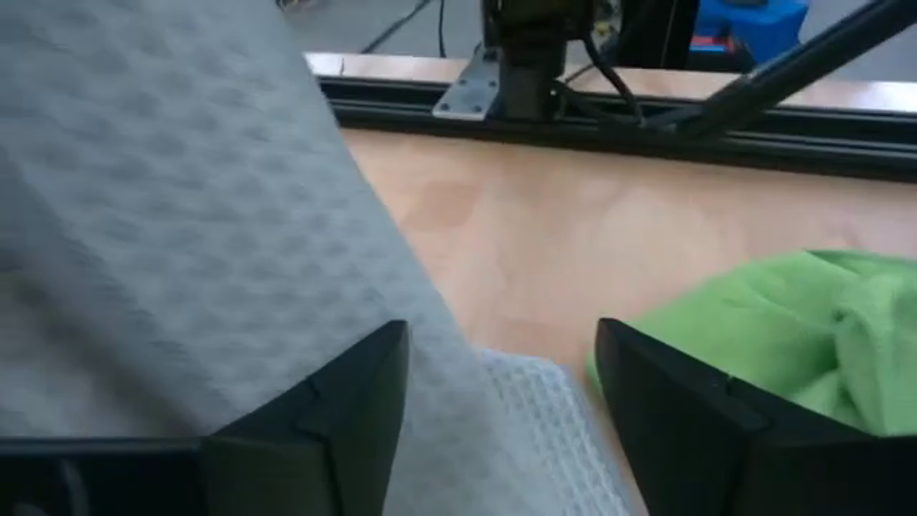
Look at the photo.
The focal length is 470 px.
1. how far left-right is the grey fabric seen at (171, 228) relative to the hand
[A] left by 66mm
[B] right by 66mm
[A] left by 66mm
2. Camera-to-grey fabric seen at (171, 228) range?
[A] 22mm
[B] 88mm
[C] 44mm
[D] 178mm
[B] 88mm
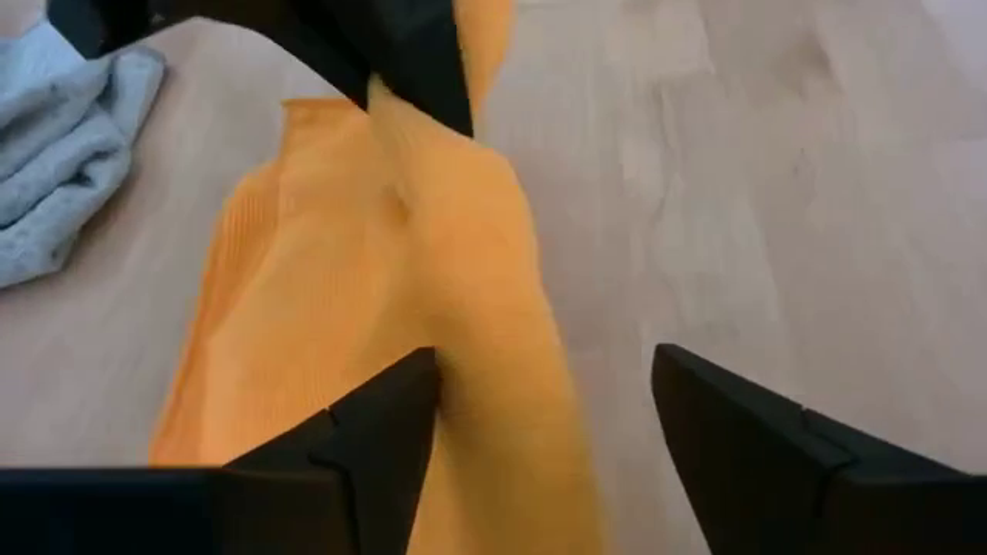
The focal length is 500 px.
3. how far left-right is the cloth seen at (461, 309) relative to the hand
Left by 18mm
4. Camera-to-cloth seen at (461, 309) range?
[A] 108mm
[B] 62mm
[A] 108mm
